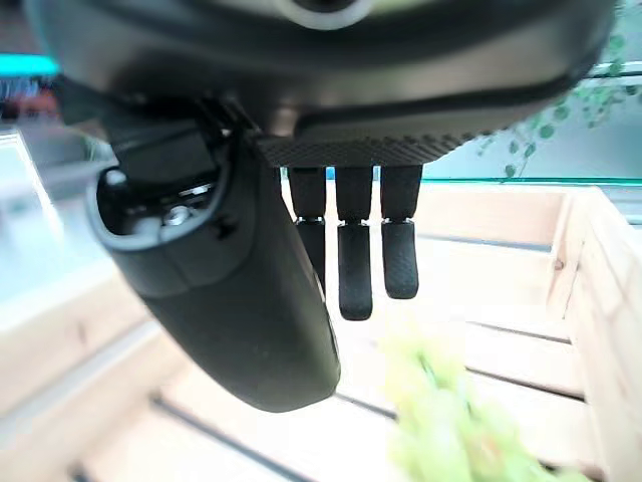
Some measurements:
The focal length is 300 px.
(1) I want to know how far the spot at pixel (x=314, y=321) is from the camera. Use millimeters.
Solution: 82 mm
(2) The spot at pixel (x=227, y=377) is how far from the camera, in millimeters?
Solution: 78 mm
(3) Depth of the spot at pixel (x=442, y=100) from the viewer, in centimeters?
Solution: 5.0 cm
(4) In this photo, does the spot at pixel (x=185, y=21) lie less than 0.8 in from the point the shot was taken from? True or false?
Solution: false
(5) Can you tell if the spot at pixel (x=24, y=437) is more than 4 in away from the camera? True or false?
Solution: true
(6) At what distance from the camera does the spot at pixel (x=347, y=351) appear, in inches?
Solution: 12.5 in
